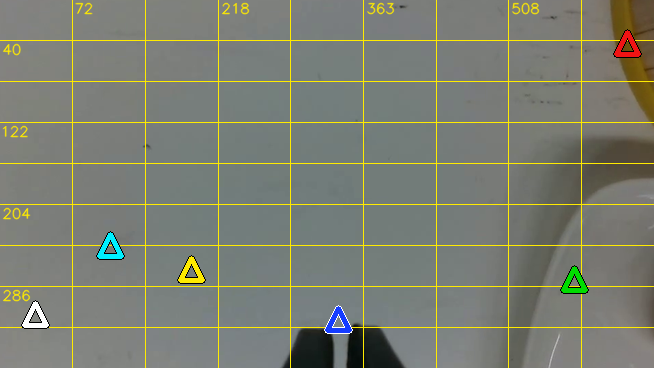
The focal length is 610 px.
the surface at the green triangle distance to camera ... 32.7 centimetres
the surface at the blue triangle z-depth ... 32.0 centimetres
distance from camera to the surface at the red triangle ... 32.3 centimetres
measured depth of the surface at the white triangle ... 29.9 centimetres
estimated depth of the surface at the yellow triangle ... 30.9 centimetres
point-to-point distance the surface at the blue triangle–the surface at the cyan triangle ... 12.2 centimetres
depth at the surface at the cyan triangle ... 30.3 centimetres
